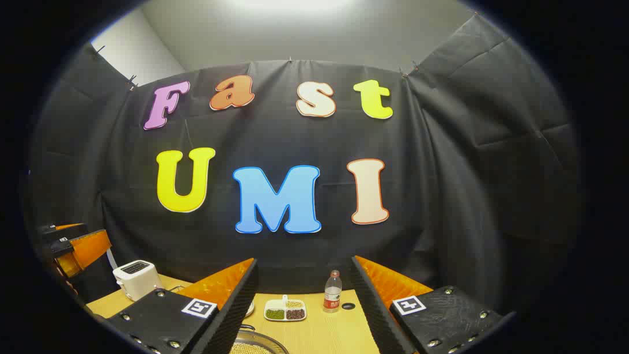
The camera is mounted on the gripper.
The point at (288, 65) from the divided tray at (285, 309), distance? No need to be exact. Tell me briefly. Straight line: 133 centimetres.
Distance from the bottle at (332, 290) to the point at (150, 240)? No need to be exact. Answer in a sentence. I get 84 centimetres.
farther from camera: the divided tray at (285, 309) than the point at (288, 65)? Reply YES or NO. NO
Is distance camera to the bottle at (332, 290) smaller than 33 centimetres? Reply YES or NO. NO
